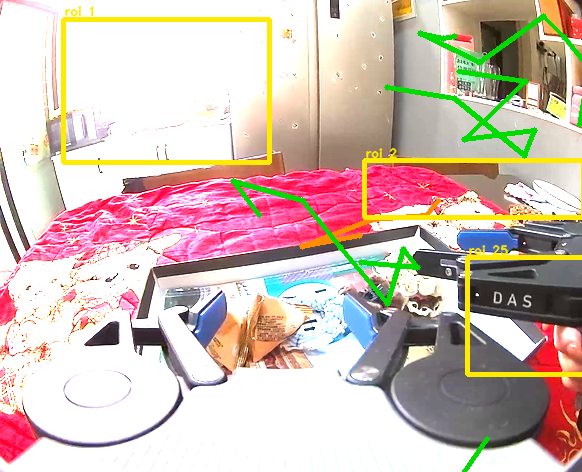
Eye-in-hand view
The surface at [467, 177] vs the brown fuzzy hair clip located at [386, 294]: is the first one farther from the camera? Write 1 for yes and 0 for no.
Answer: 1
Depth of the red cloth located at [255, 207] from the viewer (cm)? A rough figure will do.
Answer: 45 centimeters, roughly.
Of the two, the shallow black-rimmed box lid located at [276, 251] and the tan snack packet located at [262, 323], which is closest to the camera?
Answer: I'd say the tan snack packet.
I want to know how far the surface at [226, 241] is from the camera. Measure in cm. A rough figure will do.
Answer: Approximately 36 centimeters.
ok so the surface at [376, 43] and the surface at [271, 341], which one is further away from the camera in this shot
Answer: I'd go with the surface at [376, 43].
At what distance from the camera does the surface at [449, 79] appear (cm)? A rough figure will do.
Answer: 98 centimeters, roughly.
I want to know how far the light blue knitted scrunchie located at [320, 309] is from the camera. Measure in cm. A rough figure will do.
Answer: Somewhere near 22 centimeters.
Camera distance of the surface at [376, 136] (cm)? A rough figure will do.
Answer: Looks like 144 centimeters.
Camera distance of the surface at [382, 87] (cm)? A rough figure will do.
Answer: Somewhere near 131 centimeters.
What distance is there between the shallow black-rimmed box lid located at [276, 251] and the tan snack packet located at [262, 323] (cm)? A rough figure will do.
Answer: About 10 centimeters, straight-line.
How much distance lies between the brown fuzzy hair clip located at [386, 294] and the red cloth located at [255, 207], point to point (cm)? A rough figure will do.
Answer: The distance is about 28 centimeters.
